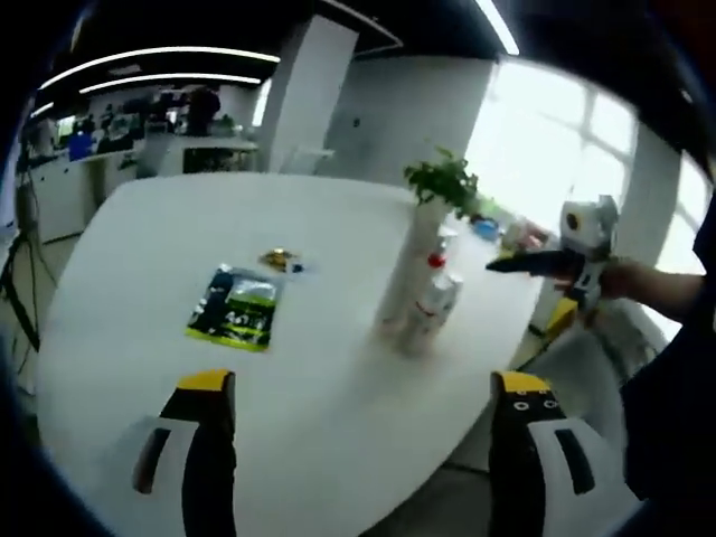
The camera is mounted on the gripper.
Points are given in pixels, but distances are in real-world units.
(1) The spot at pixel (391, 167) is how far from the spot at pixel (336, 328)?
Solution: Straight line: 2.98 m.
(2) If I'm looking through this camera, how far away is the spot at pixel (470, 219)?
Solution: It's about 1.38 m away.
(3) Can you measure the spot at pixel (450, 93) to the spot at pixel (317, 231)?
Solution: It's about 2.76 m.
(4) Which sits in front relative to the camera, the spot at pixel (273, 294) or the spot at pixel (450, 93)?
Solution: The closer one is the spot at pixel (273, 294).
(5) I want to know how far the spot at pixel (317, 231) is from the camera.
Solution: The depth is 0.60 m.
(6) Compute the depth of the spot at pixel (391, 167) in camera coordinates.
Solution: I'd say 2.93 m.
(7) Need depth of the spot at pixel (336, 328) from the camera.
Solution: Approximately 0.33 m.
